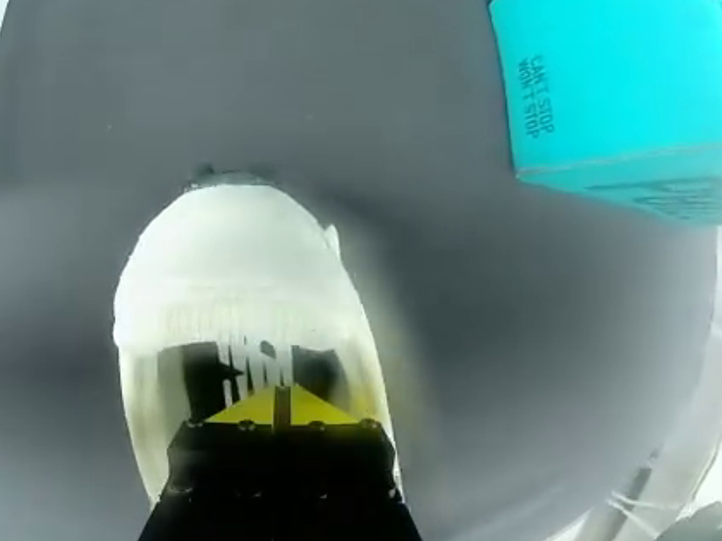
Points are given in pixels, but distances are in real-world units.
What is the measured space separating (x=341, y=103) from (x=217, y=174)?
2.77 inches

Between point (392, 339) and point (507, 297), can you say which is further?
point (507, 297)

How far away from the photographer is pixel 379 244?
0.596ft

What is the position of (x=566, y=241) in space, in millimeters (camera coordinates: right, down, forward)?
(149, -18, 231)

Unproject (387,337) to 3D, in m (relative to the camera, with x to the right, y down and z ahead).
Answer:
(0.015, 0.035, 0.190)

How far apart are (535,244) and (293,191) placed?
15.8cm

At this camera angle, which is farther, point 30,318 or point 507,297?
point 507,297

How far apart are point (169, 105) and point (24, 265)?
0.111m

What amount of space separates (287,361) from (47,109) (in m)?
0.170

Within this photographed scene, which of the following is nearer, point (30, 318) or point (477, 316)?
point (30, 318)

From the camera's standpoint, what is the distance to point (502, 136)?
202mm

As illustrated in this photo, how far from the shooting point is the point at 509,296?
0.216 m

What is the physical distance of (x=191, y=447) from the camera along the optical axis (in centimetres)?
7.5

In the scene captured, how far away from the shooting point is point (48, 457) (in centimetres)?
13.3

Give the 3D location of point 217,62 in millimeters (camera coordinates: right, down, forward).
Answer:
(-65, -101, 144)

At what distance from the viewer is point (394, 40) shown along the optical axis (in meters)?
0.172

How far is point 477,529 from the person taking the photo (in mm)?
249

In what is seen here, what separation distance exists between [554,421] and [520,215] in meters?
0.176

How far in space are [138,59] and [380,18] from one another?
0.132 meters

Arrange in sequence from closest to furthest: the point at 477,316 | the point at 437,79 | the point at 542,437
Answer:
1. the point at 437,79
2. the point at 477,316
3. the point at 542,437

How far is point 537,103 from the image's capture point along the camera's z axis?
0.173 metres

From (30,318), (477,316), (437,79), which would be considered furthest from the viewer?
(477,316)

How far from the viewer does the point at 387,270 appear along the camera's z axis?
18.5 cm
